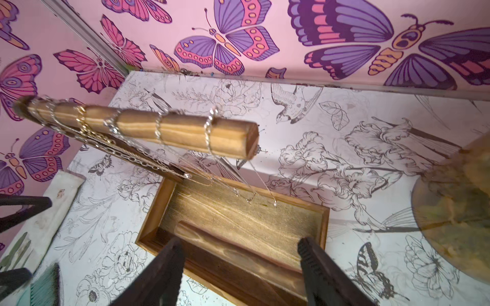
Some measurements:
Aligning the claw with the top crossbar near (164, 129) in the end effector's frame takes 4.1 centimetres to the left and 5.6 centimetres up.
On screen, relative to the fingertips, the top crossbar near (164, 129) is higher.
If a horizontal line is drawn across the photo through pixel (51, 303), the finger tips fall above it.
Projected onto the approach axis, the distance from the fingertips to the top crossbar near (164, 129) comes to 2.2 centimetres.
